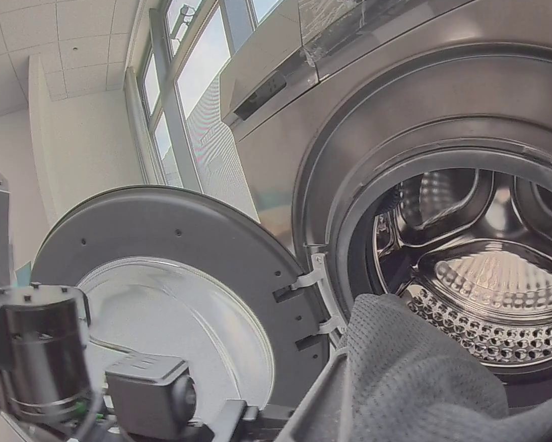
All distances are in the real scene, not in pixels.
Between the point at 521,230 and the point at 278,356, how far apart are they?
0.449 metres

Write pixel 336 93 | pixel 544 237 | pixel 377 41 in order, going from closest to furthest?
pixel 377 41 → pixel 336 93 → pixel 544 237

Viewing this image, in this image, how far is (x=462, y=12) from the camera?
11.1 centimetres

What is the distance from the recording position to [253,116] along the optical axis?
0.342 meters

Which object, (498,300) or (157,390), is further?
(498,300)

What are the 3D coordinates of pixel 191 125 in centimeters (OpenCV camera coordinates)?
(-79.7, -84.8, 234.6)

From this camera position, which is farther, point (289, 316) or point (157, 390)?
point (289, 316)

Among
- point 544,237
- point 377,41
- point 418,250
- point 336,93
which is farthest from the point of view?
point 418,250

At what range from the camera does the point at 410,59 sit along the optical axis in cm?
15.6

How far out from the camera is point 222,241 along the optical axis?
319mm

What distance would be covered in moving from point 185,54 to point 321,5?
240.0cm

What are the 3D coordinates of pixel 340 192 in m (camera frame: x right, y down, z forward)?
(0.068, -0.030, 0.273)

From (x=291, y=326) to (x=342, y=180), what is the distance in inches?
7.70

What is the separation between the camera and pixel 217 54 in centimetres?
166.9

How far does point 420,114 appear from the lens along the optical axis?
6.82 inches

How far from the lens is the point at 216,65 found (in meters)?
1.698

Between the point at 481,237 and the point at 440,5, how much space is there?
43.2cm

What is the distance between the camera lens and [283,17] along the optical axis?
246 mm

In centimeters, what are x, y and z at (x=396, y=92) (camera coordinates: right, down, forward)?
(9.2, -10.5, 18.0)

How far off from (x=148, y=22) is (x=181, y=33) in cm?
109.2

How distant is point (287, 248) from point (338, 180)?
0.121 m

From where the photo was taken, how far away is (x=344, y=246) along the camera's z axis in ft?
0.952

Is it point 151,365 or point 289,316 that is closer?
point 151,365
